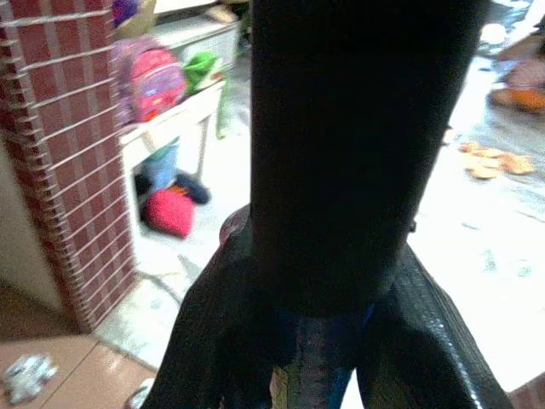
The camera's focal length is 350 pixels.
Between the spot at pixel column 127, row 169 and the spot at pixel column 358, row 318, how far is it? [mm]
That's roughly 794 millimeters.
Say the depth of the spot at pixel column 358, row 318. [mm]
63 millimeters.
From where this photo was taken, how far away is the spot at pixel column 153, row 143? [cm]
I'd say 83.4 centimeters.
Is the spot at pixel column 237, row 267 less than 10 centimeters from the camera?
yep
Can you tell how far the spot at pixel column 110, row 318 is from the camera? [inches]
Approximately 33.8 inches.
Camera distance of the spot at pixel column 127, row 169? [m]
It's 0.775 meters away.
